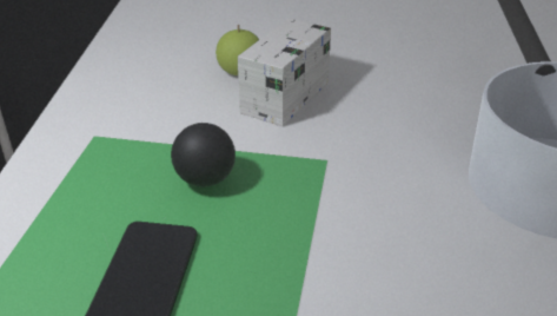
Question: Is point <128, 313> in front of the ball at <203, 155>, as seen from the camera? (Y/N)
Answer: Y

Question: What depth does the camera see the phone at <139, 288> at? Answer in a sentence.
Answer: The depth of the phone at <139, 288> is 54.3 centimetres.

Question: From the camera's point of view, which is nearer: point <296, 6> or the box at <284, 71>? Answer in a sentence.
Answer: Of the two, point <296, 6> and the box at <284, 71>, the one nearest the camera is the box at <284, 71>.

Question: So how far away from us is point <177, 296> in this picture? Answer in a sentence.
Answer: Looking through the camera, point <177, 296> is about 54.3 centimetres away.

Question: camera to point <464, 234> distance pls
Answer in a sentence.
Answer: Point <464, 234> appears at a camera distance of 61.3 centimetres.

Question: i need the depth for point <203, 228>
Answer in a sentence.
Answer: The camera sees point <203, 228> at a depth of 61.6 centimetres.

